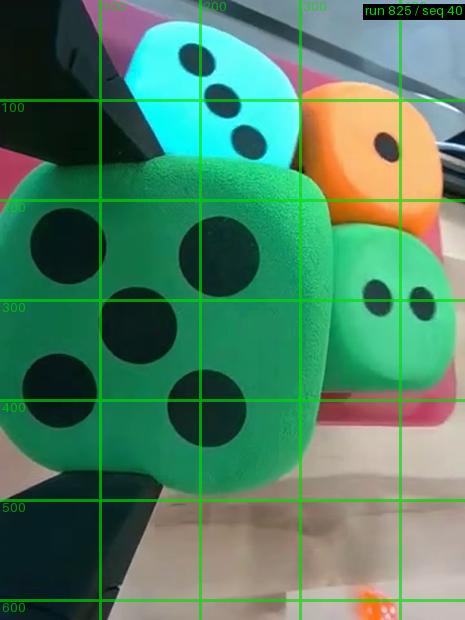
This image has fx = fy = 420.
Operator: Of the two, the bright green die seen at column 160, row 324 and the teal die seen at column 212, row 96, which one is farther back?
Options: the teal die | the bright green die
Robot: the teal die
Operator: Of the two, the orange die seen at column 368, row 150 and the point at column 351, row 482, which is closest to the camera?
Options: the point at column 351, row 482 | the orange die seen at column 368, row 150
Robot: the orange die seen at column 368, row 150
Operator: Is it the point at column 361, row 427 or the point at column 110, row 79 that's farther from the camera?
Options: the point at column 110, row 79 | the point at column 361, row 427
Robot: the point at column 361, row 427
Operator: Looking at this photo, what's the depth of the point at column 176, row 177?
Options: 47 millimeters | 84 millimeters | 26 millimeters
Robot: 84 millimeters
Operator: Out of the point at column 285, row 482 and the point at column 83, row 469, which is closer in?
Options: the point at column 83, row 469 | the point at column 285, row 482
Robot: the point at column 83, row 469
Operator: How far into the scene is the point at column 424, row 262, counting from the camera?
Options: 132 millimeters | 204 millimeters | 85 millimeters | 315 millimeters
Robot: 204 millimeters
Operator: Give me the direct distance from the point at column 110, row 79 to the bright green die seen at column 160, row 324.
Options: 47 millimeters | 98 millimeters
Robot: 47 millimeters
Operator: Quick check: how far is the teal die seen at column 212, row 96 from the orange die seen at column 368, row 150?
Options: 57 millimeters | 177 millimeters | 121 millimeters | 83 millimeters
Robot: 83 millimeters
